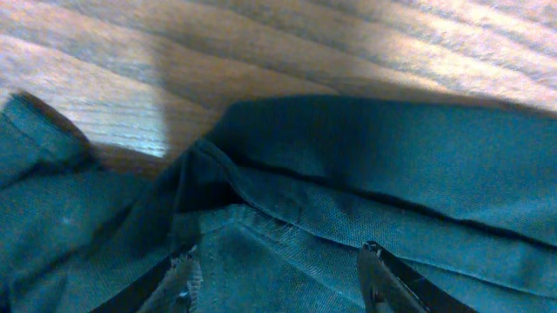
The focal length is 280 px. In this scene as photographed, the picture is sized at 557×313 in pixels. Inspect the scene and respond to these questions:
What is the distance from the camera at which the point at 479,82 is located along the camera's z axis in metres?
0.128

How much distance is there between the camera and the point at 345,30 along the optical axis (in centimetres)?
11.4

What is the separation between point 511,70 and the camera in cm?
13.0

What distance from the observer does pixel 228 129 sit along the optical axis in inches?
4.43

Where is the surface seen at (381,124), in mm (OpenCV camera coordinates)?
(43, -14, 120)

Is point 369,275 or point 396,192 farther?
point 396,192

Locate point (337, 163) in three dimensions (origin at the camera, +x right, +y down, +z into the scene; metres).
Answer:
(0.024, 0.003, 0.119)

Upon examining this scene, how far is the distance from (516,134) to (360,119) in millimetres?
78

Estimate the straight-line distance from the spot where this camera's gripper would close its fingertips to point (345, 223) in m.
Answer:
0.034

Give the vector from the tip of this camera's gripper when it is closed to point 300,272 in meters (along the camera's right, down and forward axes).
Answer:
(0.010, 0.016, 0.025)

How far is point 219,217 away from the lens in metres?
0.108

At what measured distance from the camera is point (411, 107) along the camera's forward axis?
0.402ft

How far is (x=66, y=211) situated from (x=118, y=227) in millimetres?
19

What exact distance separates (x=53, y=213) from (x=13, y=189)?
0.016 metres

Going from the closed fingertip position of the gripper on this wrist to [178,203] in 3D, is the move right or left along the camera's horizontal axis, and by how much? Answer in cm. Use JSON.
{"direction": "left", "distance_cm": 3.7}

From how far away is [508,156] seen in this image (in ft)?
0.430

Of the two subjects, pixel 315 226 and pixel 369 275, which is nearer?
pixel 369 275

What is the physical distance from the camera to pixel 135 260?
9.8 cm

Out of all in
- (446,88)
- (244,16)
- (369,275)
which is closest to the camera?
(369,275)

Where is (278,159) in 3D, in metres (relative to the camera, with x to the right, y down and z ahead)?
(-0.001, 0.001, 0.116)

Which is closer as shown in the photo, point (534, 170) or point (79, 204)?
point (79, 204)

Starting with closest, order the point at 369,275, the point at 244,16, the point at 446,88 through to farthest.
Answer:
the point at 369,275 → the point at 244,16 → the point at 446,88

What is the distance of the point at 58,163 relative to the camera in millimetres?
105

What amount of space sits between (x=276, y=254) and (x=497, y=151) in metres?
0.112

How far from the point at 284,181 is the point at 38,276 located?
98 millimetres

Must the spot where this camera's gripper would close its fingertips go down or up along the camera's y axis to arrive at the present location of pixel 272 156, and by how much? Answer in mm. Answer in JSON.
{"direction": "up", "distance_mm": 34}

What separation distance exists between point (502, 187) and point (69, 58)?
0.624 ft
